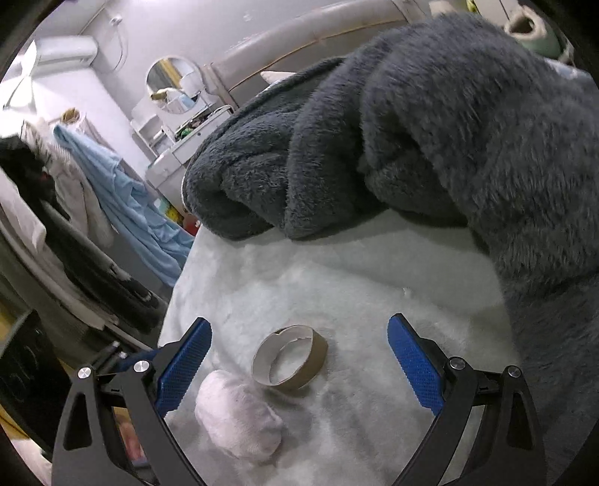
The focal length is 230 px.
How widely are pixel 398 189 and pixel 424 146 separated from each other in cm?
6.8

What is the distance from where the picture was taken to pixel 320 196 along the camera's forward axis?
0.219 metres

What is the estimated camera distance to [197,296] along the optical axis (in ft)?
0.995

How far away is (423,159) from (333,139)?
8.2 centimetres

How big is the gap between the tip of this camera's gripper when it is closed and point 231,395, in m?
0.064

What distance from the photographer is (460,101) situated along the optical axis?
0.063m

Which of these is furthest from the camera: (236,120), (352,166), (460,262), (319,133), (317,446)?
(236,120)

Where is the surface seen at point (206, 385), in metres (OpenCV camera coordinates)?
(-0.058, 0.084, 0.118)

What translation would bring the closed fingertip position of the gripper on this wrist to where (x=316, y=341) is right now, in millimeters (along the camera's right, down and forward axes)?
(11, 26, 23)

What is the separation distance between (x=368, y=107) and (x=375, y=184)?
7.5cm

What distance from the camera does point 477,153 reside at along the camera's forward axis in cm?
7.2

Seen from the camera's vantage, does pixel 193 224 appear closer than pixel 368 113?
No

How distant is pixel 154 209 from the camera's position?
1.077 meters

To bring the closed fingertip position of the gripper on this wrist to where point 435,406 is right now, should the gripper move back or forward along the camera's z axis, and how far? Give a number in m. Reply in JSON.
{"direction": "back", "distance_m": 0.074}

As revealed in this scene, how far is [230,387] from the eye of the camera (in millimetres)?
112

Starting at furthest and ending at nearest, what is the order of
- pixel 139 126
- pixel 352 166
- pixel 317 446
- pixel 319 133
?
pixel 139 126
pixel 352 166
pixel 319 133
pixel 317 446

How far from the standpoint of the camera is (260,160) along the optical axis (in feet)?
0.843

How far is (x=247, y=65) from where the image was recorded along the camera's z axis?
44.34 inches

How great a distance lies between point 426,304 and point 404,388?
0.203ft

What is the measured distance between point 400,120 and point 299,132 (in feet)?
0.381

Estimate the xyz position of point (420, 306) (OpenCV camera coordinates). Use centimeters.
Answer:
(8.7, 3.9, 14.6)

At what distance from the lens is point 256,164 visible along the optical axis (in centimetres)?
25.4

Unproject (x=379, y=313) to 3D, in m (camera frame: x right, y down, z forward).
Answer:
(0.059, 0.046, 0.160)

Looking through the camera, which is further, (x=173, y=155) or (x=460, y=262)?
(x=173, y=155)

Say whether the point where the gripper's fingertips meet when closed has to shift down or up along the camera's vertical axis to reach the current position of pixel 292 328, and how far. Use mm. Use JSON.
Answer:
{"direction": "down", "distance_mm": 23}

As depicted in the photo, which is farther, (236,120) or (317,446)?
(236,120)
